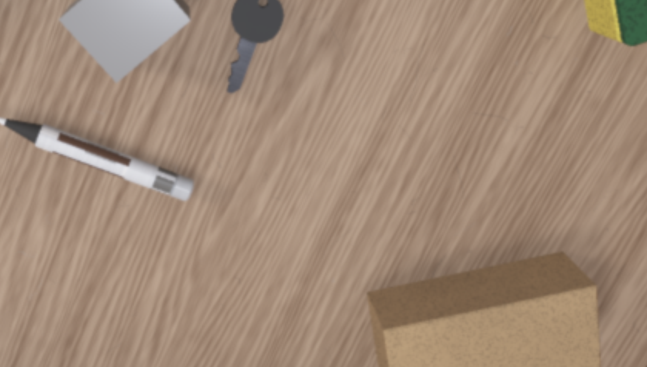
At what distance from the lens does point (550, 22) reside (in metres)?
0.39

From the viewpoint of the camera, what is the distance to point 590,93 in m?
0.40

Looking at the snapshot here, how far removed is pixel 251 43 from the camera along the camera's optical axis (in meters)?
0.36

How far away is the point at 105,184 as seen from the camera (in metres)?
0.38

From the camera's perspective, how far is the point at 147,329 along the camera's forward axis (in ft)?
1.33

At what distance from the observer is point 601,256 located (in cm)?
42.8

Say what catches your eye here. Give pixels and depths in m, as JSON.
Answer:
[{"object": "box", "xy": [486, 338], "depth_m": 0.389}, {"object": "block", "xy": [127, 14], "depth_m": 0.323}, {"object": "key", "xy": [253, 30], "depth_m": 0.362}, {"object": "pen", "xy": [102, 158], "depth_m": 0.364}]

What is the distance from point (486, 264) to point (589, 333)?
5.5 cm

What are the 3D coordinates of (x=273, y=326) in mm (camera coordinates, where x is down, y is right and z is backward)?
(67, -24, -414)

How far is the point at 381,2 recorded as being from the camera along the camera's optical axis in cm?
37.0

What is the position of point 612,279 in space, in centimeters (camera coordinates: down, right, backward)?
(4.6, 13.8, -43.3)

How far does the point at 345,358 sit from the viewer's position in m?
0.43
